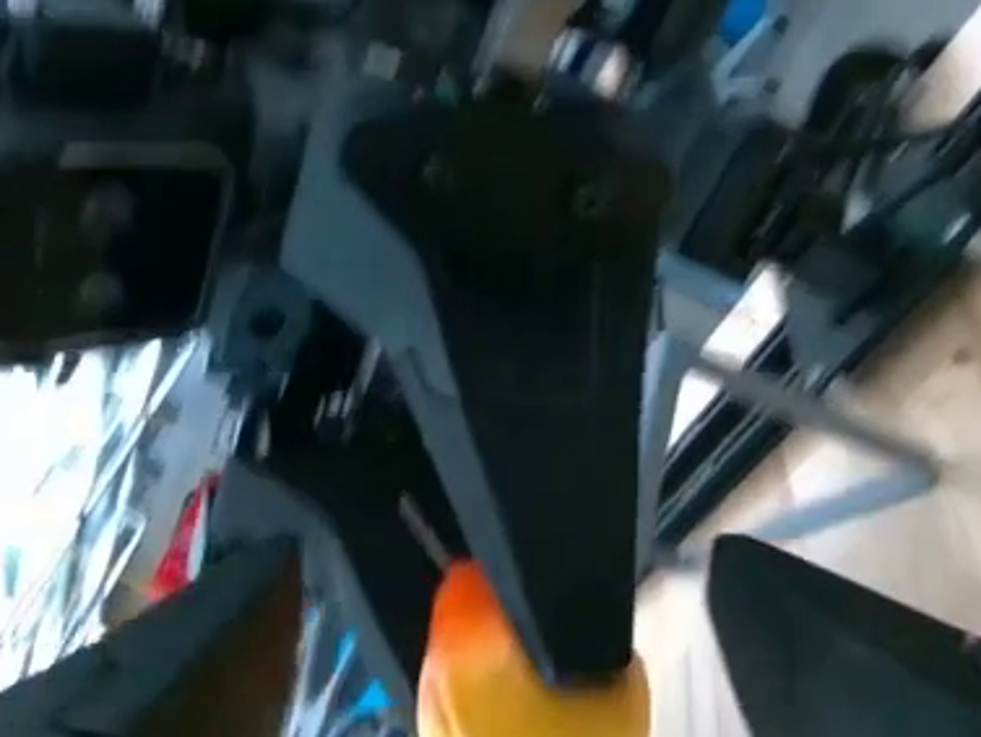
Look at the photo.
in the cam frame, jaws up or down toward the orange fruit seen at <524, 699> down
